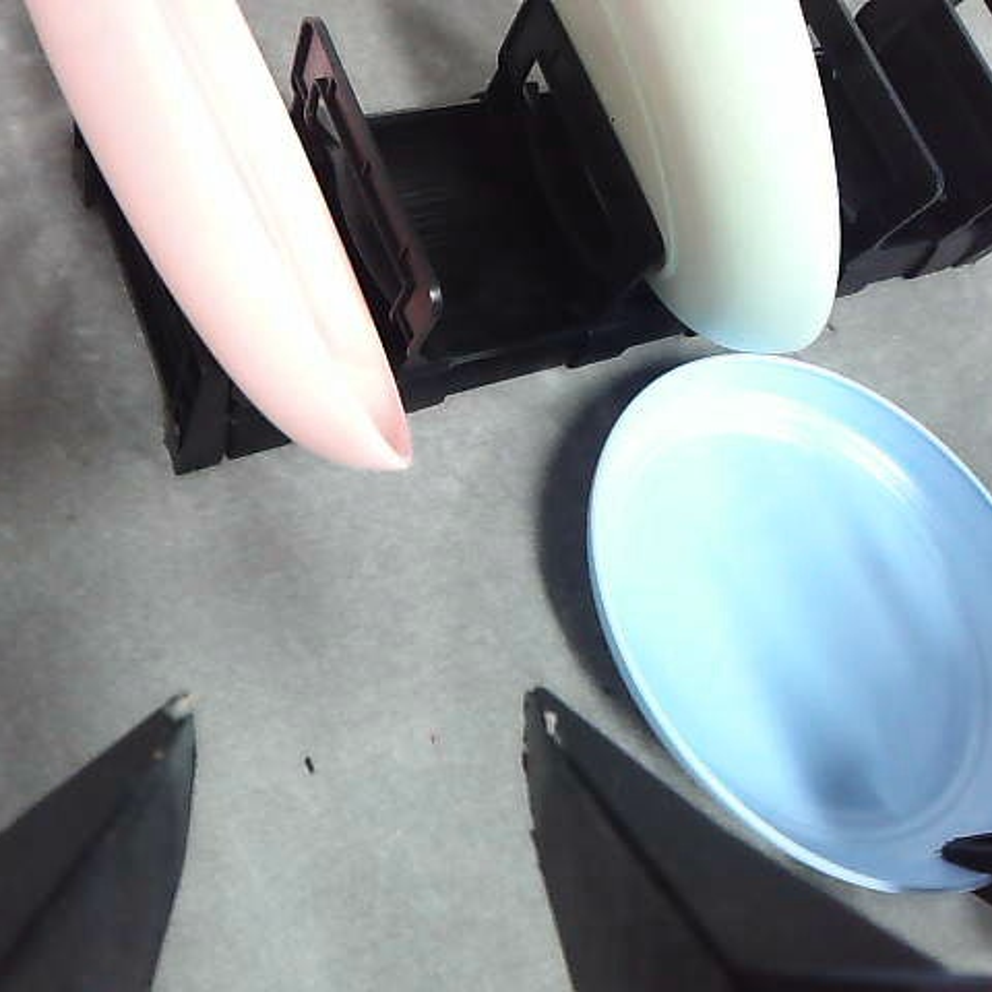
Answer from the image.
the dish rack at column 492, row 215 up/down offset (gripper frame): Up: 0.045 meters
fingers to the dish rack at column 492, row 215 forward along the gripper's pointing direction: 0.287 meters
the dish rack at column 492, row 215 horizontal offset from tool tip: Right: 0.051 meters
